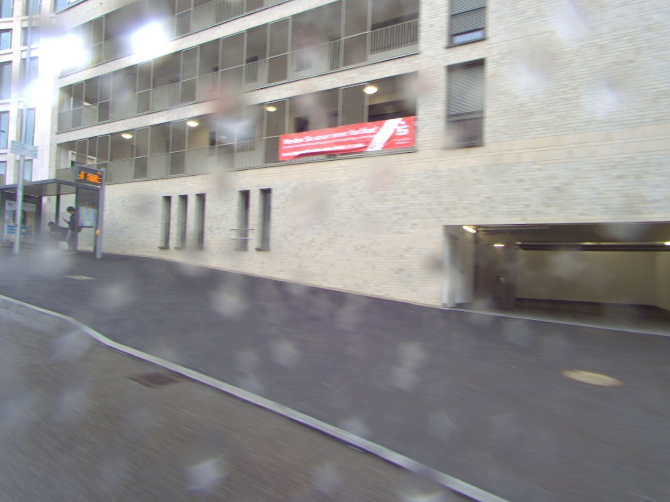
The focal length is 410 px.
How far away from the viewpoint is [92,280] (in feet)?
35.7

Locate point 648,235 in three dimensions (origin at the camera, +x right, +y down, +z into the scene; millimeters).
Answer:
(10257, -492, 13446)

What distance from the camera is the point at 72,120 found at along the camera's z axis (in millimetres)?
21482

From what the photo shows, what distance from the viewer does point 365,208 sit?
13.1 metres

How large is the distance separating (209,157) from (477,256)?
12343mm

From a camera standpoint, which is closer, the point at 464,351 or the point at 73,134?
the point at 464,351

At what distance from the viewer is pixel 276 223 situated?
1477cm

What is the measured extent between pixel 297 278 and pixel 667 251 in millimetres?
13745

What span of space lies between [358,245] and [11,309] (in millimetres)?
8806

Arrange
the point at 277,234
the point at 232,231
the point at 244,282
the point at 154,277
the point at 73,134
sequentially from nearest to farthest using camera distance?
the point at 154,277
the point at 244,282
the point at 277,234
the point at 232,231
the point at 73,134

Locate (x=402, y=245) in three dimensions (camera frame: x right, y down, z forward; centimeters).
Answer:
(202, -15, 1244)

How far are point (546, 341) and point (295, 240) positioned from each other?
28.3ft

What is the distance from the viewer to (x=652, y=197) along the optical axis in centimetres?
956

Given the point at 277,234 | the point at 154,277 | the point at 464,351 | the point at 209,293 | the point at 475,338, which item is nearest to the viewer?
the point at 464,351

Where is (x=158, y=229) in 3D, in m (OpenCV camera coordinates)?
(-7.54, -0.86, 17.78)

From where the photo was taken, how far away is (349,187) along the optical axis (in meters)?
13.4

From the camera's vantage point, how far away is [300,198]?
47.1 feet

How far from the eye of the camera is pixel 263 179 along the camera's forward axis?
1514cm

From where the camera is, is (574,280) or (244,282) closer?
(244,282)

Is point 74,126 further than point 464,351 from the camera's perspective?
Yes

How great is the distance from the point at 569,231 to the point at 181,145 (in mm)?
15434

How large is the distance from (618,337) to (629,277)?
14106 mm

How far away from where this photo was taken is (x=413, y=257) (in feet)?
40.2
